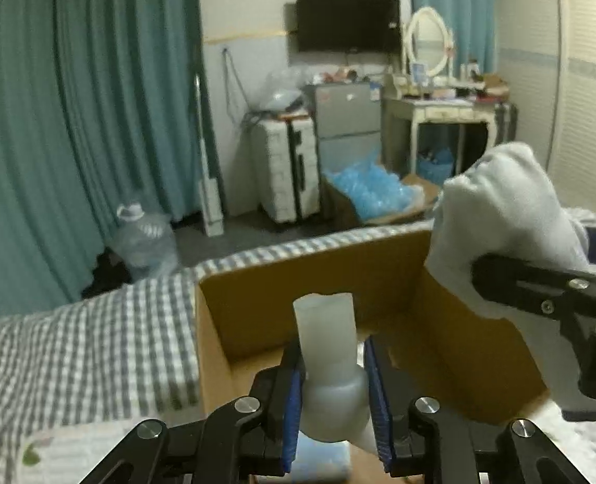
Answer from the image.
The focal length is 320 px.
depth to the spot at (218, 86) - 6 feet
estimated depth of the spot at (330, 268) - 1 foot
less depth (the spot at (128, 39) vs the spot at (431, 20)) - The spot at (128, 39)
